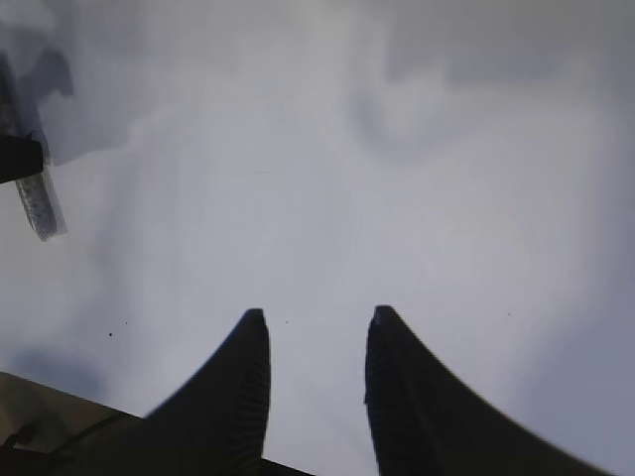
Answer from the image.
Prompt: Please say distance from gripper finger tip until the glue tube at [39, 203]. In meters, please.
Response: 0.30

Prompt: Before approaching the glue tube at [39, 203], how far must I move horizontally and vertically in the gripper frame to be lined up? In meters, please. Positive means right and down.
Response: (-0.19, 0.06)

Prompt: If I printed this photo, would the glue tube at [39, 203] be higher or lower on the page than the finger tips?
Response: higher

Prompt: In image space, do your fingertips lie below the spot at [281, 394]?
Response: no

